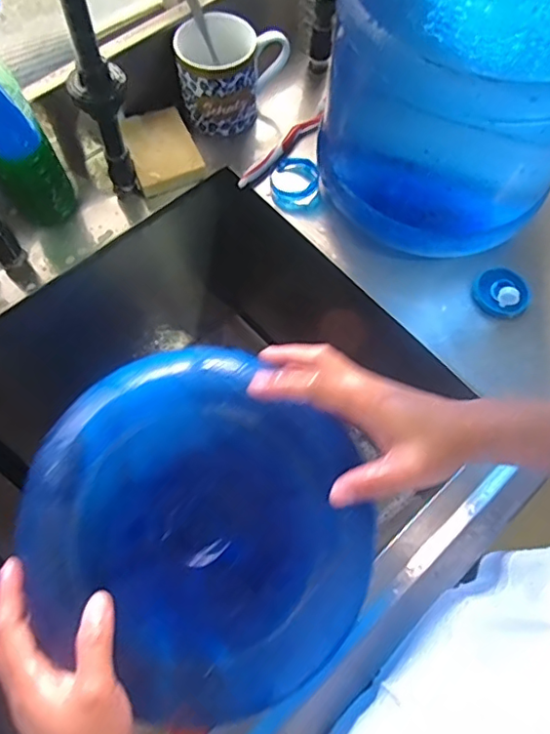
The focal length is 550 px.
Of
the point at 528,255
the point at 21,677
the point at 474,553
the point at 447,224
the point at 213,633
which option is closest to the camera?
the point at 21,677

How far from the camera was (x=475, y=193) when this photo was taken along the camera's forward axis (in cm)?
54.2

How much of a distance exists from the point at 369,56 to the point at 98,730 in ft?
1.660

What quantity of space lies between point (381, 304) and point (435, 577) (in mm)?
269

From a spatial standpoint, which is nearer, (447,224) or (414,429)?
(414,429)

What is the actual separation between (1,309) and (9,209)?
4.60 inches

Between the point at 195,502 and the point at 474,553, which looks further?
the point at 474,553

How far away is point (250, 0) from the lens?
0.768m

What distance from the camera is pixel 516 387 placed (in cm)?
55.7

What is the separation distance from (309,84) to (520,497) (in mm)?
567

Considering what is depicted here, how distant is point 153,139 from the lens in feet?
2.101

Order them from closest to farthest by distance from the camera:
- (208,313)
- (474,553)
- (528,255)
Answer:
(474,553), (528,255), (208,313)

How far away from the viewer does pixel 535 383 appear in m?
0.562

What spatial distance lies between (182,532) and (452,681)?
0.613 ft

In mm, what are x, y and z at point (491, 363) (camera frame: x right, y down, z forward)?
(222, -4, 568)

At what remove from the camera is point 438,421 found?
0.376m

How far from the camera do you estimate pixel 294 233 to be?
0.627 metres

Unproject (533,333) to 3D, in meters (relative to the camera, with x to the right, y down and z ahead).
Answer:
(0.273, -0.035, 0.585)

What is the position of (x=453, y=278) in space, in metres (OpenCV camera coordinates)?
(0.195, -0.096, 0.603)

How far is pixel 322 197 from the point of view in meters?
0.641

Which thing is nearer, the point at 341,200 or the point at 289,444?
the point at 289,444

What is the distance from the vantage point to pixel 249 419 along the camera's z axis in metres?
0.388

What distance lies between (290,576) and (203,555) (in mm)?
61
